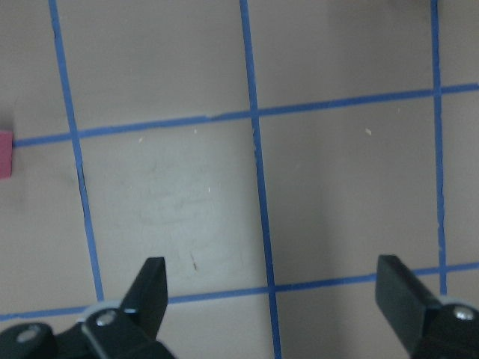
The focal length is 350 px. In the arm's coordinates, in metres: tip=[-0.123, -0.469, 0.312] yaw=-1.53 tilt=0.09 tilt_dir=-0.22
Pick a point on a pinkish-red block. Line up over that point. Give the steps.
Pinkish-red block: at (5, 134)
Going straight down, the gripper lands at: (254, 178)
Gap right in the image: about -0.322 m
Gap up in the image: about 0.066 m
Image right, in the arm's axes = (cos(yaw), sin(yaw)) = (cos(-1.53), sin(-1.53)) = (0.041, -0.999)
Image up, in the arm's axes = (-sin(yaw), cos(yaw)) = (0.999, 0.041)
Move = gap right * image right + gap up * image up = -0.322 * (0.041, -0.999) + 0.066 * (0.999, 0.041) = (0.053, 0.324) m
Target = tip + move = (-0.123, -0.469) + (0.053, 0.324) = (-0.070, -0.145) m
Length of the move = sqrt(0.053^2 + 0.324^2) = 0.328 m
Lined up to begin with (within 0.02 m)? 0.328 >= 0.02, so no
